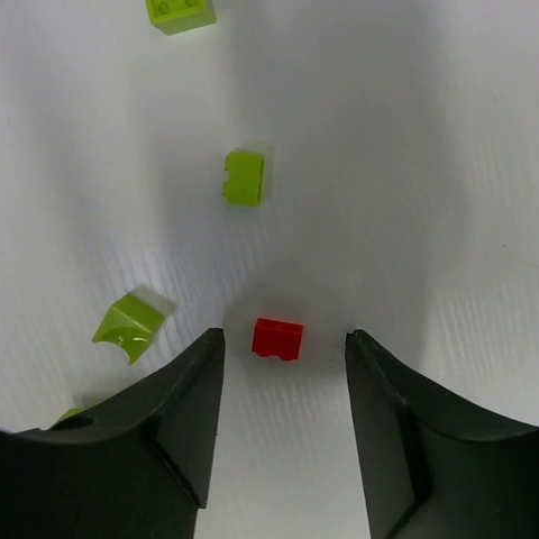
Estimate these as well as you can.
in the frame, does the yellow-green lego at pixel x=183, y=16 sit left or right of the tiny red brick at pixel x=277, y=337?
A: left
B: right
A
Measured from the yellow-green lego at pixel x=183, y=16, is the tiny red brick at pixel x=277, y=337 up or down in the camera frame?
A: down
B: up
A
